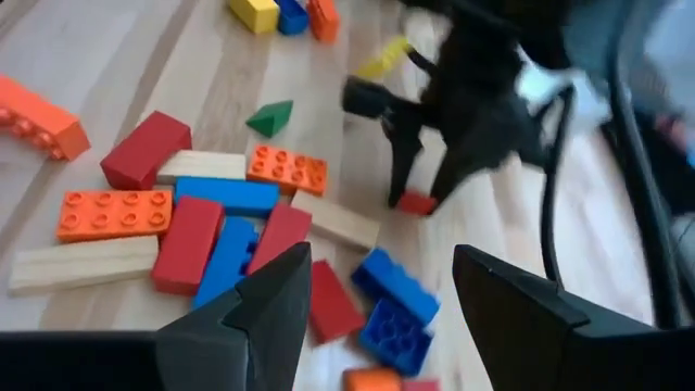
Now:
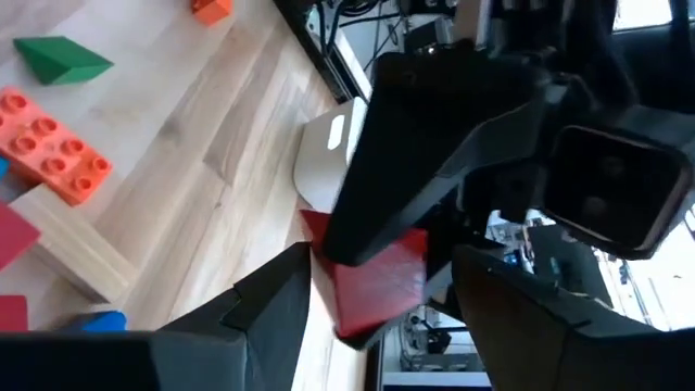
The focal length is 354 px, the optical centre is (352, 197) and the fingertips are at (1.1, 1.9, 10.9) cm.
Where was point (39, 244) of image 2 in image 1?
[314, 224]
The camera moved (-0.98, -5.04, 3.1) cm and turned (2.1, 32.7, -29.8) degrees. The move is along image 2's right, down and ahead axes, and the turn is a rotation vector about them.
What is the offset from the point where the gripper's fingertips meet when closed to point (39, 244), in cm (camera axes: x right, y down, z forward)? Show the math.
Match in image 1: (314, 224)
Lens distortion: small
Without the rotation = (314, 224) rotated by (-2.1, -32.7, 29.8) degrees = (62, 155)
Disparity in y = 155 − 244 = -89 px
Pixels from centre = 155 − 197 = -42 px
Depth = (focal length × move down − pixels from centre × move ahead) / disparity = (354 × (-5.04) − (-42) × 3.1) / (-89) = (-1784.16 − (-130.2)) / (-89) = -1653.96 / (-89) = 18.6 cm
Right of the camera ≈ -16.7 cm
Down from the camera ≈ 2.5 cm
Offset = (right, down, depth) − fingertips = (-16.7, 2.5, 18.6) − (1.1, 1.9, 10.9) = (-17.8, 0.6, 7.7) cm
Between the fingers? no
